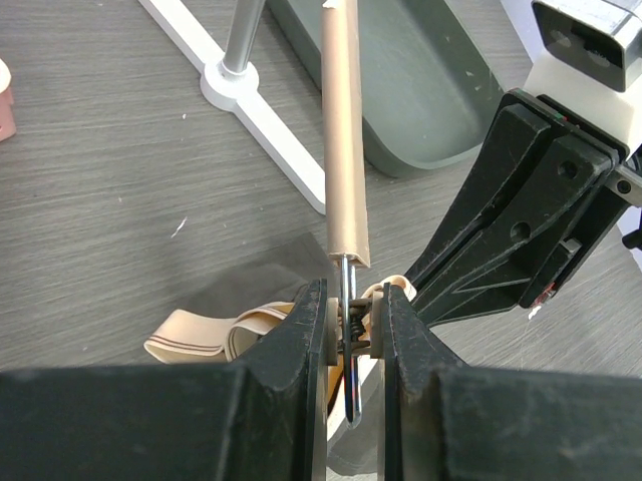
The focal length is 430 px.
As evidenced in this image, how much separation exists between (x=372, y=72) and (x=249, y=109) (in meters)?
0.207

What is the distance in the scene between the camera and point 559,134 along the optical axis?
7.04 inches

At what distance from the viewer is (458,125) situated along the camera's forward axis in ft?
2.021

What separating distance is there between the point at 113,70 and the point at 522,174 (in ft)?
1.371

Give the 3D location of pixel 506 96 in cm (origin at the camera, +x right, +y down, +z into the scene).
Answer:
(8.7, -6.8, 19.6)

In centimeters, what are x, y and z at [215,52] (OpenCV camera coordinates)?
(-11.3, -20.3, 47.9)

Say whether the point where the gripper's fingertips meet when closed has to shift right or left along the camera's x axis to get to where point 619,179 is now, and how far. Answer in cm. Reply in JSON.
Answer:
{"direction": "right", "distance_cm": 11.6}

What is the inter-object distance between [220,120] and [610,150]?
39.4 centimetres

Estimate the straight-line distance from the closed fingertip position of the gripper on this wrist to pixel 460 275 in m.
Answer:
0.074

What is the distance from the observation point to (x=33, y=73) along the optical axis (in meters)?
0.419

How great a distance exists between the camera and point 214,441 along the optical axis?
1.36 inches

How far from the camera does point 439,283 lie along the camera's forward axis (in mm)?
202

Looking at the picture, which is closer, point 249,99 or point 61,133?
point 61,133

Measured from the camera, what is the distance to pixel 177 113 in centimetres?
45.9

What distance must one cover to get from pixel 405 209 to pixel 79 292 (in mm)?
351

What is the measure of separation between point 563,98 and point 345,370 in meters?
0.153

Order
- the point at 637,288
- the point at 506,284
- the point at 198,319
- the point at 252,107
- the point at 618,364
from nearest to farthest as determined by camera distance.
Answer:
the point at 506,284 → the point at 198,319 → the point at 252,107 → the point at 618,364 → the point at 637,288

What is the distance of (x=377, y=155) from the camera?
50.4 centimetres

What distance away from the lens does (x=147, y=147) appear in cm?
43.5

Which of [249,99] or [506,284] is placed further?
[249,99]

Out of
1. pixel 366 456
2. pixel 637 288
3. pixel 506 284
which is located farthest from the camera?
pixel 637 288

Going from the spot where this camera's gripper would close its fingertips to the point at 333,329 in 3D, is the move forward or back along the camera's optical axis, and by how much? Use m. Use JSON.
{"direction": "back", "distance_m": 0.022}

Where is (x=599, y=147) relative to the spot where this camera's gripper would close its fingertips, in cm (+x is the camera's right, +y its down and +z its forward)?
(10.3, -5.7, 1.8)

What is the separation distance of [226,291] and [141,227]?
9.5 cm

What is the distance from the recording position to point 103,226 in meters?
0.396

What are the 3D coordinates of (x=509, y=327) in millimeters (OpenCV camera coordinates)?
(239, 110, 529)

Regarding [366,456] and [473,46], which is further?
[473,46]
